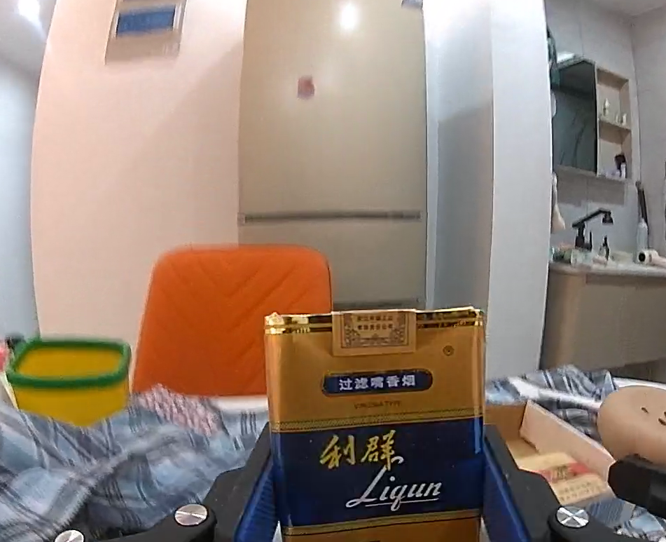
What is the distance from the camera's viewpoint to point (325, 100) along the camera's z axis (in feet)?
3.613

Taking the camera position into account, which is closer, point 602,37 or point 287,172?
point 287,172

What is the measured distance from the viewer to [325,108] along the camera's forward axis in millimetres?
1104

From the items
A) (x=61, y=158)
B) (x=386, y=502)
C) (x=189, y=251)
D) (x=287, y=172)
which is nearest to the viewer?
(x=386, y=502)

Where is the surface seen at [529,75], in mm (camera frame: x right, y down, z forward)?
(650, -695, 1264)

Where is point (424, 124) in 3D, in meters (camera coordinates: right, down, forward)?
(0.250, -0.420, 1.154)

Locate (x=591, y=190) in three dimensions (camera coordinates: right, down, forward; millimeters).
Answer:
(1251, -432, 1821)

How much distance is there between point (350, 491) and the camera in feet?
0.310

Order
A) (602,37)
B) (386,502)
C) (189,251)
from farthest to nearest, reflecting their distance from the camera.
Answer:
1. (602,37)
2. (189,251)
3. (386,502)

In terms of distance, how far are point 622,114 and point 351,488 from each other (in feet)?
7.955

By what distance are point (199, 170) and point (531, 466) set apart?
151.3cm

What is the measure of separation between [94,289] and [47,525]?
163.5cm

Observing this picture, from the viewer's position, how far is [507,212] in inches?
51.27

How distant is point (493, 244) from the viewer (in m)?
1.308

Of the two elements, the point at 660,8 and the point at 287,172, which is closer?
the point at 287,172

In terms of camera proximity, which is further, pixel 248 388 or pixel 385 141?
pixel 385 141

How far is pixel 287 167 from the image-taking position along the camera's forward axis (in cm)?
110.6

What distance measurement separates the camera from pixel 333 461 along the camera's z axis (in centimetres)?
9.6

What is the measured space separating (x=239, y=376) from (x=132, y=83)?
1352 millimetres

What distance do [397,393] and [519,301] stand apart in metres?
1.385

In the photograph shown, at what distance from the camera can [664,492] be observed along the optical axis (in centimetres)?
10.3

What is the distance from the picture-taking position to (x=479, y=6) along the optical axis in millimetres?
1280

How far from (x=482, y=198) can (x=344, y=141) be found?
534 millimetres
